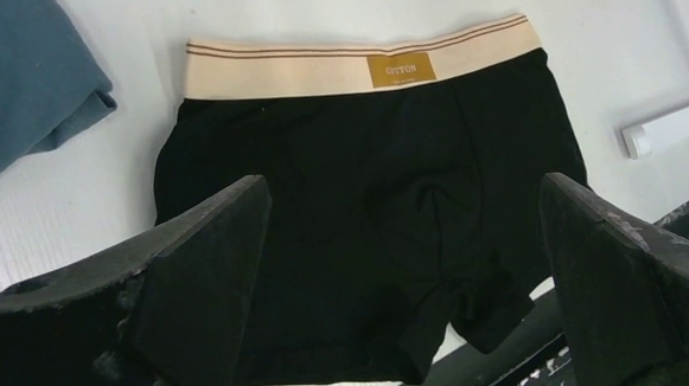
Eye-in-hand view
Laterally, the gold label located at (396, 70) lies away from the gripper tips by 0.3 inches to the left.
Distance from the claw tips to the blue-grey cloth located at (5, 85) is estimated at 8.3 inches.
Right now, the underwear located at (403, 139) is 8.4 inches from the gripper tips.
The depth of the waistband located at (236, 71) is 12.5 inches.
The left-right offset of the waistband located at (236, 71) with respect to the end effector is 4.1 inches to the left.
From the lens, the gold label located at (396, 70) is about 14.7 inches away.
